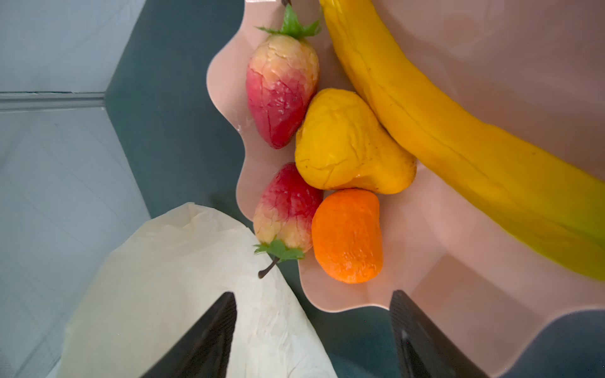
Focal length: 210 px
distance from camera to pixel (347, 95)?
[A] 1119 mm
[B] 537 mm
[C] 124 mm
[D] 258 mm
[C]
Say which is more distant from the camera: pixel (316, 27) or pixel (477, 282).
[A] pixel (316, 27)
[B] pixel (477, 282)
[A]
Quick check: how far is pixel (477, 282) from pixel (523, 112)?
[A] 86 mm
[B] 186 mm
[A]
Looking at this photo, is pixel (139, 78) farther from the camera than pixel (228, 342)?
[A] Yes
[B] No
[A]
